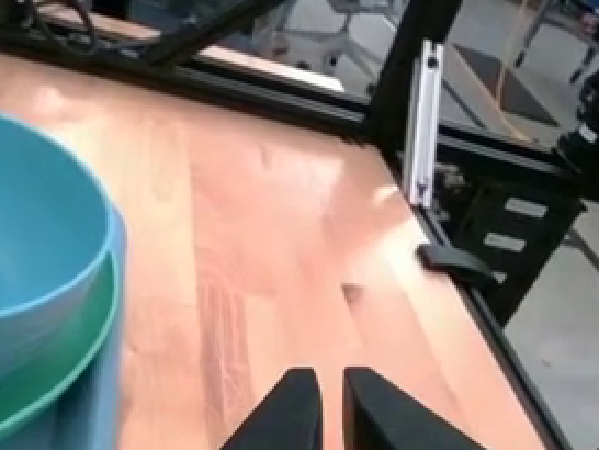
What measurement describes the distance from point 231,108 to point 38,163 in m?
0.36

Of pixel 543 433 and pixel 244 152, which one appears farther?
pixel 244 152

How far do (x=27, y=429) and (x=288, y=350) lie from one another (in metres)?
0.15

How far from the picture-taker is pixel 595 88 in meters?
0.77

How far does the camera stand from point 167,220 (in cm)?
46.4

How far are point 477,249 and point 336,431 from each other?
18.94 inches

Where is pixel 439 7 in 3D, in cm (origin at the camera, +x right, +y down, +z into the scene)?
(12.4, -19.3, 65.3)

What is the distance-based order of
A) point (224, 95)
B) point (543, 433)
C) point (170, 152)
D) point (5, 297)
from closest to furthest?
point (5, 297)
point (543, 433)
point (170, 152)
point (224, 95)

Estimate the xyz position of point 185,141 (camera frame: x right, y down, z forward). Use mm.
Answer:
(-94, -67, 580)

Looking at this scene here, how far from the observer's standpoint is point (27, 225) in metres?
0.31

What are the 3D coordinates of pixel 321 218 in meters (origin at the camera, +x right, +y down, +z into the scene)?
(0.015, -0.004, 0.538)

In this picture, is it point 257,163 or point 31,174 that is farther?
point 257,163

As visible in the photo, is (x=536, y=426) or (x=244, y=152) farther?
(x=244, y=152)

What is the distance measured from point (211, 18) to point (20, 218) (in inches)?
14.90

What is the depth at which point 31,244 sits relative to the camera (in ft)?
1.01

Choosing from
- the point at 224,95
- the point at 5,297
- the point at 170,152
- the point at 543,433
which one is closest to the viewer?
the point at 5,297

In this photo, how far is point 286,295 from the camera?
1.419ft

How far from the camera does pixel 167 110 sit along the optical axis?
0.62 meters

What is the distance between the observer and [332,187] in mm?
597

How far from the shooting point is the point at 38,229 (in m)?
0.31

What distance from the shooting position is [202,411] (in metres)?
0.33

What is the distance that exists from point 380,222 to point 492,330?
13.3cm

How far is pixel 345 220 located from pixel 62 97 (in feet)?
0.82
